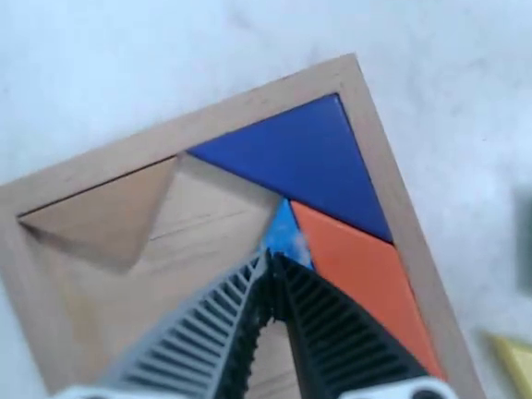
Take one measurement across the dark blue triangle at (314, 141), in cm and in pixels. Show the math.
Real size ≈ 3.4 cm
Opposite edges: (289, 198), (335, 94)
Size in pixels = √((335 - 289)² + (198 - 94)²) = 114 px
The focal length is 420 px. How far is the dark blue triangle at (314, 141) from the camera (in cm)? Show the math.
Distance = focal length · real size / size in pixels = 420 · 3.4 / 114 = 12.5 cm
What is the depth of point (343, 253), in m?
0.125
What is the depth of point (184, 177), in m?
0.129
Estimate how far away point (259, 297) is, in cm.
11.0
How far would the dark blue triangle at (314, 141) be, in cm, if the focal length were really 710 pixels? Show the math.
Distance = focal length · real size / size in pixels = 710 · 3.4 / 114 = 21.2 cm
